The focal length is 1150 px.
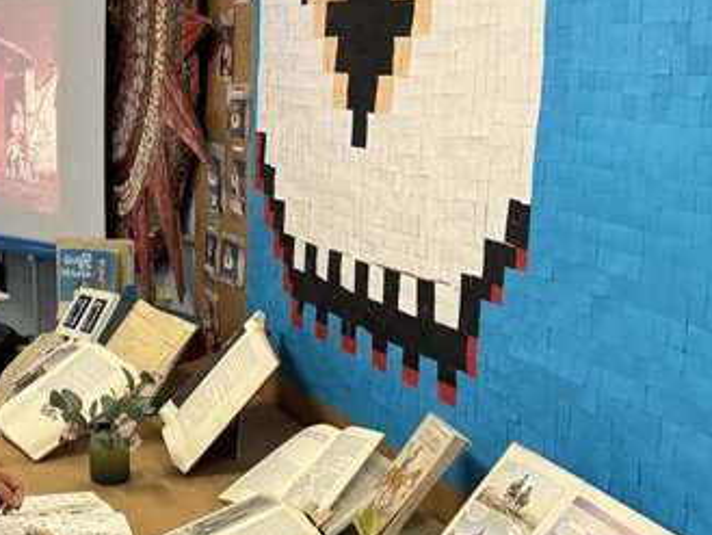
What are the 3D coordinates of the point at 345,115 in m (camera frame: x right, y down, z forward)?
(-0.02, -0.30, 2.29)

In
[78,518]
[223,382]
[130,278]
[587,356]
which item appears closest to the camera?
[587,356]

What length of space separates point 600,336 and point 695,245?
231 millimetres

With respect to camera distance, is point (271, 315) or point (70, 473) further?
point (271, 315)

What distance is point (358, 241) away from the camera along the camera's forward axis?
7.41 ft

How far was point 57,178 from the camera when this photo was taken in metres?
3.93

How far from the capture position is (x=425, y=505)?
2036 millimetres

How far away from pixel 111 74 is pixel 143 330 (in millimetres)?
1386

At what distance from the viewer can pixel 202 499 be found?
2.13 m

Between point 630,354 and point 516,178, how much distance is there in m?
0.34

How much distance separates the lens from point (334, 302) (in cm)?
237

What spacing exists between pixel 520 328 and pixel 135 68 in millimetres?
2103

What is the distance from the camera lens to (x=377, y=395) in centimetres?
222

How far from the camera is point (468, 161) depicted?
6.21ft

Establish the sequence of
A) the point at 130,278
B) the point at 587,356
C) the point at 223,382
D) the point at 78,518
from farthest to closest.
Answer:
the point at 130,278, the point at 223,382, the point at 78,518, the point at 587,356

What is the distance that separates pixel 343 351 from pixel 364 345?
10 cm

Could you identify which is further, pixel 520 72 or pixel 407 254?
pixel 407 254

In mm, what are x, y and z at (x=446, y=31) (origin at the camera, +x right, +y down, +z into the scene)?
(148, -389, 1931)

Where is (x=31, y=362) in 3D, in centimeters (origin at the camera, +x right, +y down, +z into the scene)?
(-77, 23, 269)

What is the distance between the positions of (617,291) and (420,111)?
1.90ft

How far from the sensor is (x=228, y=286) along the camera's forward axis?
295 centimetres

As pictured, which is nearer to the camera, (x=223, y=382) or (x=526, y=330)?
(x=526, y=330)

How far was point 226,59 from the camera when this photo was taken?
292 cm
